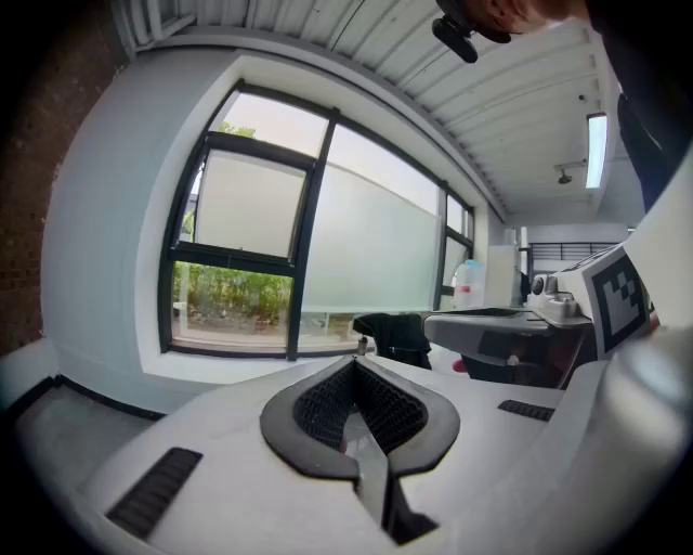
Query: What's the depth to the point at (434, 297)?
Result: 183.0 cm
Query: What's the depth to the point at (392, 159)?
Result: 147.5 cm
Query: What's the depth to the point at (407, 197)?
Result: 159.6 cm
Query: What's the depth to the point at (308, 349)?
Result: 119.5 cm
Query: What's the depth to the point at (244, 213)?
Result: 97.7 cm
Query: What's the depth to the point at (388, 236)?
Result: 150.8 cm
